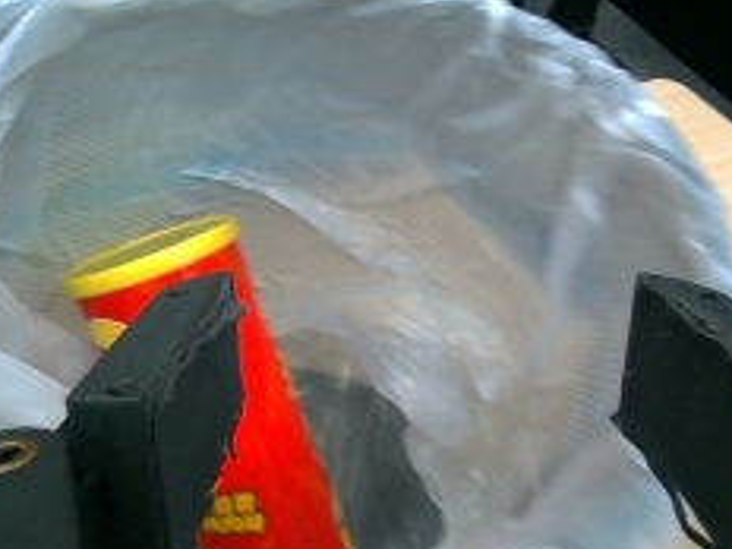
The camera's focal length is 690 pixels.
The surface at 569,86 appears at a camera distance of 235 mm.
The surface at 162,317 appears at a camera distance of 90 mm.
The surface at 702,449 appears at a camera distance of 84 mm.
